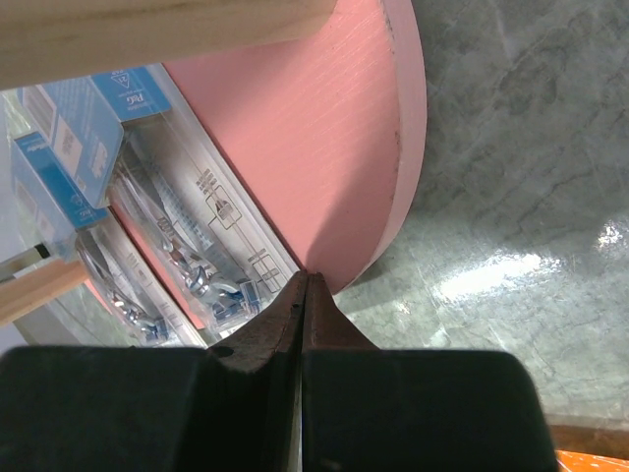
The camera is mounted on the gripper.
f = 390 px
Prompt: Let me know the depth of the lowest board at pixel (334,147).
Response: approx. 11.6 cm

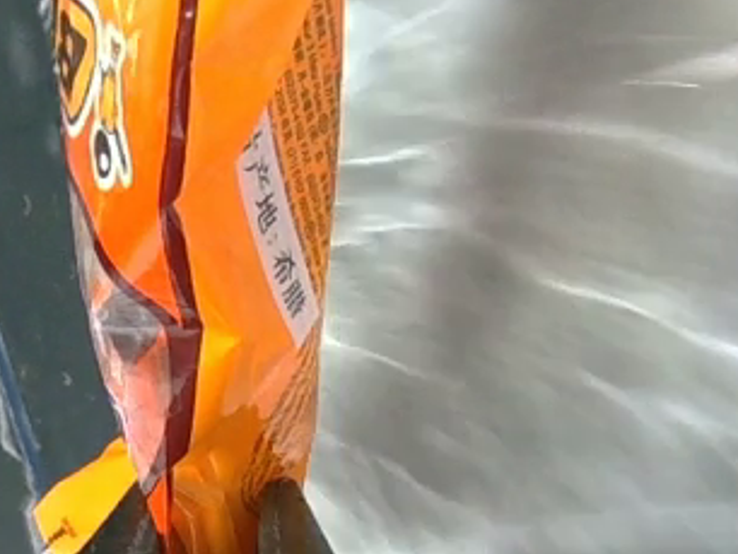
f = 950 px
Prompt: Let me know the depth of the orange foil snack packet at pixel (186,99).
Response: approx. 10.0 cm

